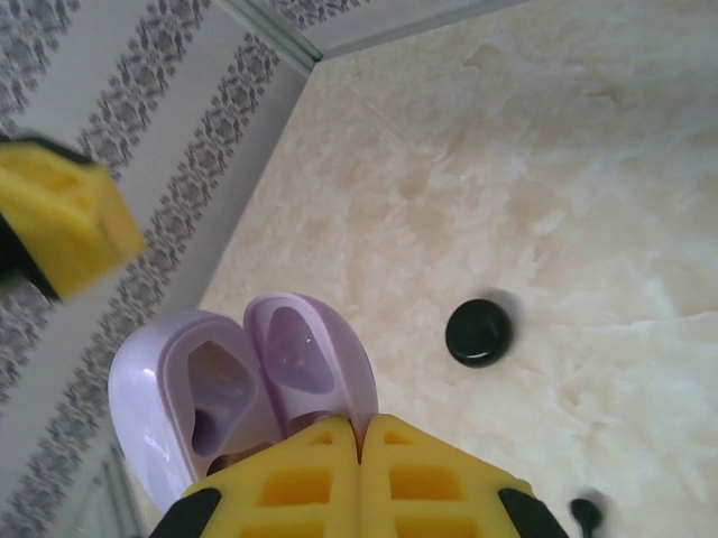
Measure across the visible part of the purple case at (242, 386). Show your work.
Actual size: about 5.0 cm
Edge pixels: (116, 431), (360, 345)
Apparent size = sqrt((360 - 116)^2 + (431 - 345)^2) = 259 px
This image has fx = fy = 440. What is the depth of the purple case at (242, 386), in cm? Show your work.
Depth = focal length * actual size / apparent size = 440 * 5.0 / 259 = 8.5 cm
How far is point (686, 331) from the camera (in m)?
0.23
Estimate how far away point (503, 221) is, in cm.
34.5
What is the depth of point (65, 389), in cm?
67.1
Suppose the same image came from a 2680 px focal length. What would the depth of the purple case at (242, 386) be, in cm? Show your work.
Depth = focal length * actual size / apparent size = 2680 * 5.0 / 259 = 51.7 cm
